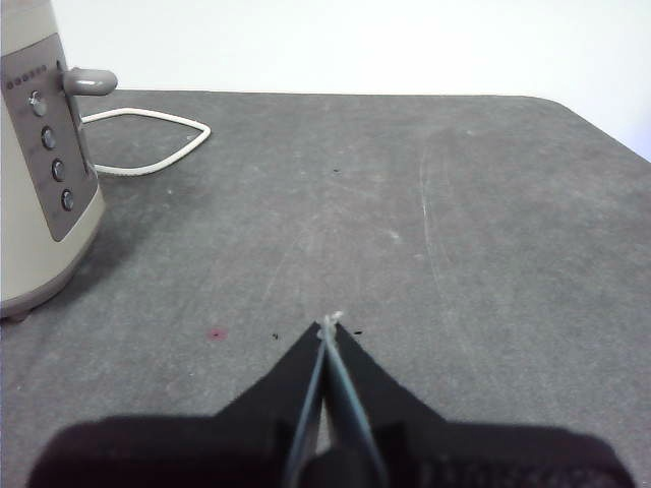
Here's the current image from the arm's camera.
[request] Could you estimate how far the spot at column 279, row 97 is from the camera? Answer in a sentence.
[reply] It's about 70.0 centimeters away.
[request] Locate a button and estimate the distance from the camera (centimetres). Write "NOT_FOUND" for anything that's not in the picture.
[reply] column 48, row 138, 27.4 centimeters
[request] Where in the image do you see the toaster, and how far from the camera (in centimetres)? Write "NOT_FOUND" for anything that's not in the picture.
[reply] column 40, row 172, 26.6 centimeters
